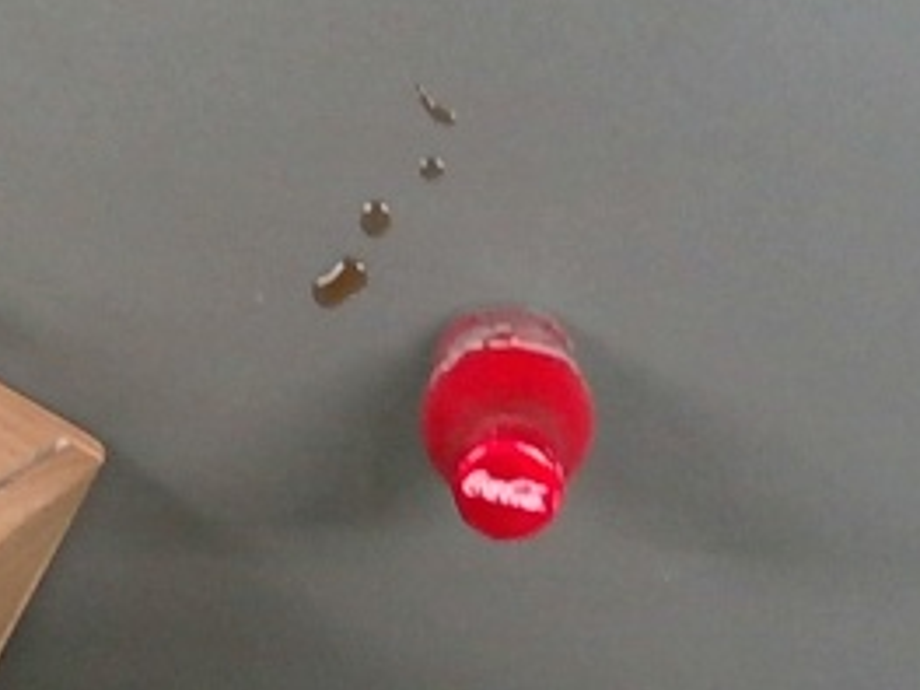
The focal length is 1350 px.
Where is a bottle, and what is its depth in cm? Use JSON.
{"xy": [505, 404], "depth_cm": 37.1}
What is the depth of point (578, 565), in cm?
53.0
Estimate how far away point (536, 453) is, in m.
0.334
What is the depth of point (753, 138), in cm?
49.4
